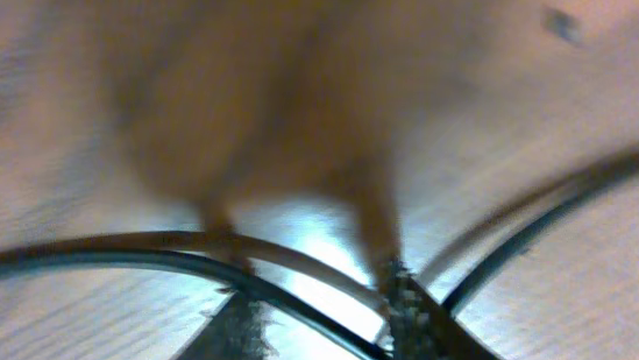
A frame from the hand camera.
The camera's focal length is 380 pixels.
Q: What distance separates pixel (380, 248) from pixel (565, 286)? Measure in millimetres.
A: Approximately 56 mm.
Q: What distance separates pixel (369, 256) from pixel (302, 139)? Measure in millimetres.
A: Approximately 35 mm.
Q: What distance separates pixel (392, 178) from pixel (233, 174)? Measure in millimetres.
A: Approximately 36 mm.
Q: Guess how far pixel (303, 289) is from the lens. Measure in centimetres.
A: 9.7 cm from the camera.
